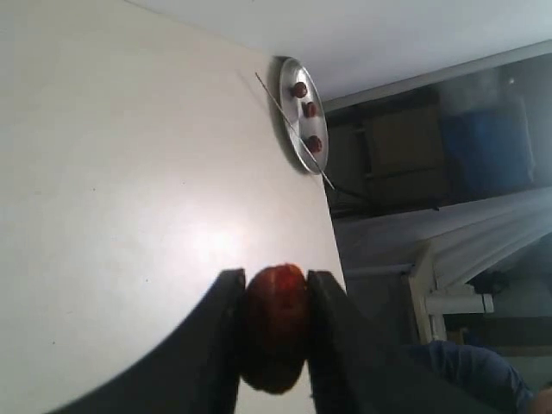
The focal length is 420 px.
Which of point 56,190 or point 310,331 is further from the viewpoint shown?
point 56,190

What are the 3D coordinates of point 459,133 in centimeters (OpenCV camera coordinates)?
(133.4, -39.3, 309.0)

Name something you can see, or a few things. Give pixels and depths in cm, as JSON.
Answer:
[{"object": "distant round plate", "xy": [302, 129], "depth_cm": 74.8}]

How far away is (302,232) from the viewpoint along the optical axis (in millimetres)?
663

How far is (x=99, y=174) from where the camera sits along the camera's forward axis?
0.324 m

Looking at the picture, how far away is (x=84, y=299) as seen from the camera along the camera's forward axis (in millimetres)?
293

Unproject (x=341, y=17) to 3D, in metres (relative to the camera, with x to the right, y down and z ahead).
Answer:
(0.094, -0.238, 0.599)

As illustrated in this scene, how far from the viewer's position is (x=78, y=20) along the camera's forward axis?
33.3 cm

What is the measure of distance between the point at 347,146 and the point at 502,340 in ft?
5.688

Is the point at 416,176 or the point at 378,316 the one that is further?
the point at 416,176

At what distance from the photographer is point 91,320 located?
29.6cm

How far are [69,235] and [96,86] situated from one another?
12.1 cm

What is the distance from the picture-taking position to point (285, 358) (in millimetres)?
100

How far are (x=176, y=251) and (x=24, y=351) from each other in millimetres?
152

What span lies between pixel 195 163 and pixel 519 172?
298.6cm

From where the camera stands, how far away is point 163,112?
0.406m

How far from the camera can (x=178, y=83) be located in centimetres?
43.8

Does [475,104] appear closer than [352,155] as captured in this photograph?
Yes
